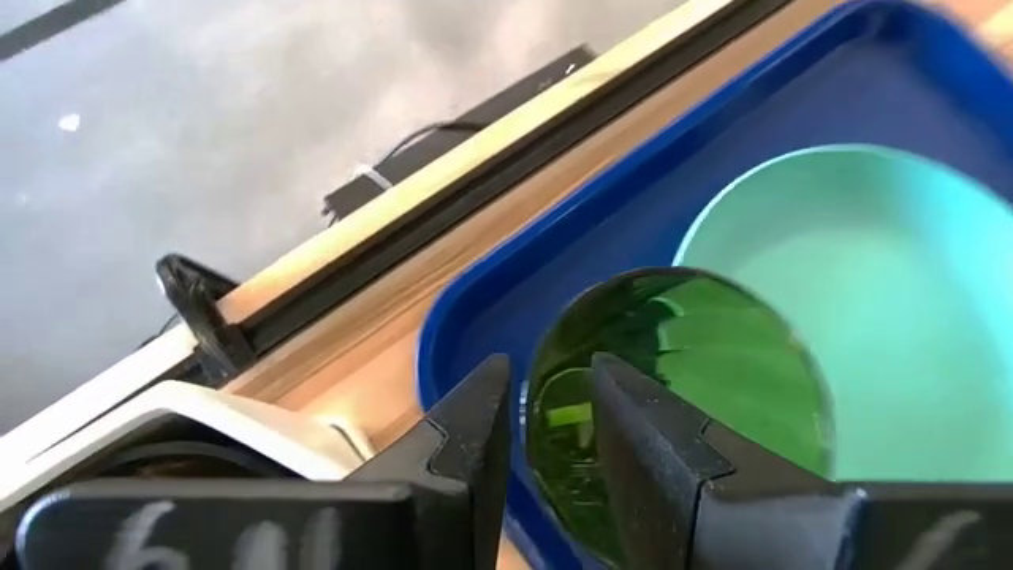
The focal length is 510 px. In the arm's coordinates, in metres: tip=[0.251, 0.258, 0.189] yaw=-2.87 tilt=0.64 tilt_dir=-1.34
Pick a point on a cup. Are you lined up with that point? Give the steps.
Cup: at (744, 371)
Where the gripper would land if it went straight down: (542, 394)
Gap right in the picture ≈ 0.065 m
Gap up in the picture ≈ 0.008 m
Picture right, in the arm's axes = (cos(yaw), sin(yaw)) = (cos(-2.87), sin(-2.87)) = (-0.963, -0.268)
Picture up, in the arm's axes = (-sin(yaw), cos(yaw)) = (0.268, -0.963)
Move = gap right × picture right + gap up × picture up = 0.065 × (-0.963, -0.268) + 0.008 × (0.268, -0.963) = (-0.060, -0.025) m
Target = tip + move = (0.251, 0.258) + (-0.060, -0.025) = (0.191, 0.233) m
Distance to move = √((-0.060)² + (-0.025)²) = 0.065 m
Lined up (within 0.02 m)? 0.065 ≥ 0.02, so no
